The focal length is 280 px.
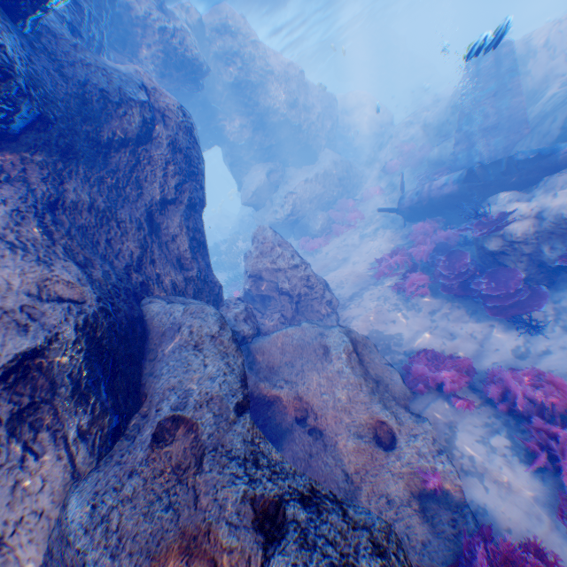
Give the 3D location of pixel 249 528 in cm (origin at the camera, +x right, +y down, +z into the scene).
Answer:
(-28, 204, 236)

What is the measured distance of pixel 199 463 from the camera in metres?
3.07

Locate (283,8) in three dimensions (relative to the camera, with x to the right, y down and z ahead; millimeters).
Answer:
(-30, -18754, 19328)

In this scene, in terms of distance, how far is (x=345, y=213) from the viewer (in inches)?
724

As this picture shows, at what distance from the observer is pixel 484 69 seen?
463 inches

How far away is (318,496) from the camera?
2656mm

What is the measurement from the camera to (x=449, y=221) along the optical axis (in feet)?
38.2

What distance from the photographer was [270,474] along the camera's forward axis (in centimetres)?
289

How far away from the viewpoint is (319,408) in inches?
226

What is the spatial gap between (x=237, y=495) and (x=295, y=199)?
53.4ft

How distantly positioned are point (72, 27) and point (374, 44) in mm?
52984

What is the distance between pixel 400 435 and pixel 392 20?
6820cm

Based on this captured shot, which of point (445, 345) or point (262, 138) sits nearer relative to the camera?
point (445, 345)

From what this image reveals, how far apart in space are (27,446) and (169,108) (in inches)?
278

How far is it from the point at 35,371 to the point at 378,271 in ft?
35.2

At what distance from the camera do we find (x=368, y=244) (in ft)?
46.8

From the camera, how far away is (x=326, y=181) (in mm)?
18328

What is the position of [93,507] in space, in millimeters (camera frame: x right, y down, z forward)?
(-1851, 2179, 2762)

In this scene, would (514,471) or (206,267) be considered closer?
(514,471)

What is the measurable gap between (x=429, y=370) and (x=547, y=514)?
2996 mm

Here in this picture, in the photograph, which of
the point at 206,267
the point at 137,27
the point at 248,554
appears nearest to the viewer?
the point at 248,554

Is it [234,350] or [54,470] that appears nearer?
[54,470]

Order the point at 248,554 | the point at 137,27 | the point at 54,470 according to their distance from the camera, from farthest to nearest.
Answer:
the point at 137,27, the point at 54,470, the point at 248,554
